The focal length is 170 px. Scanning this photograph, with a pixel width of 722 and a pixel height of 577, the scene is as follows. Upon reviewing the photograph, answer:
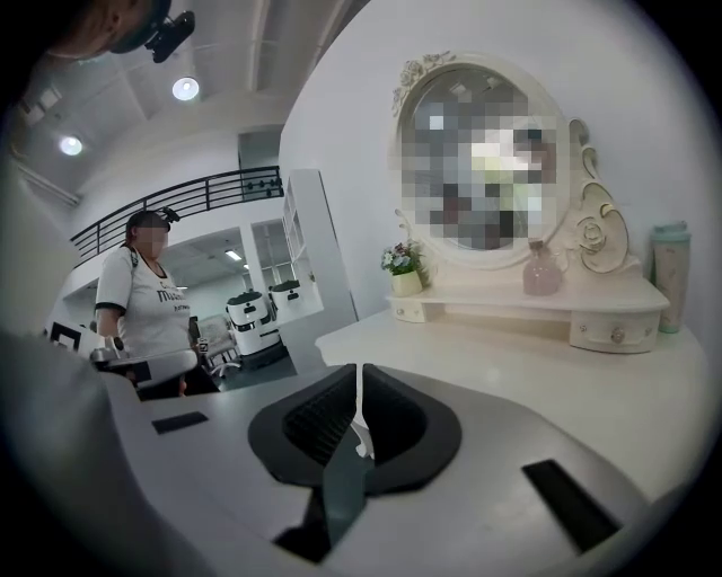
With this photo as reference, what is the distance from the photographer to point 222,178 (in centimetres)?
263.0

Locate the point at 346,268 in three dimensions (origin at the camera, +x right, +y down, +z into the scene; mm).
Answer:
(-112, -124, 1303)

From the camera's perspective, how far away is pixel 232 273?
135.87 inches

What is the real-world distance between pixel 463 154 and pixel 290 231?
68.39 inches

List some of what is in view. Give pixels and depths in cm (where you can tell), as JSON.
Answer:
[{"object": "small shelf drawer", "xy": [615, 330]}, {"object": "tabletop", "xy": [508, 349], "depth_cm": 26.1}]

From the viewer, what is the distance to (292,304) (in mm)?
2435

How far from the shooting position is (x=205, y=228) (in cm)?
248.9

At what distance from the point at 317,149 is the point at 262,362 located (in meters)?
2.71

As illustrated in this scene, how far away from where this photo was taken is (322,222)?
1.27 meters

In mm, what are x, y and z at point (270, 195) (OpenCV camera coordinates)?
(-1925, -1889, 3106)

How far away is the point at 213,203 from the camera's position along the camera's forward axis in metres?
2.57

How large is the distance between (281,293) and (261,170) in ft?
9.43

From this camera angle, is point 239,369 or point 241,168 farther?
point 241,168

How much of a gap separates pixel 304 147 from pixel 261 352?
2.71 meters

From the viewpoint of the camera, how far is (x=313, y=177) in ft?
4.08

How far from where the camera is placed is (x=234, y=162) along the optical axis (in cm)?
273.0

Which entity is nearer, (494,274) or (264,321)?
(494,274)

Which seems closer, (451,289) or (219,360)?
(451,289)
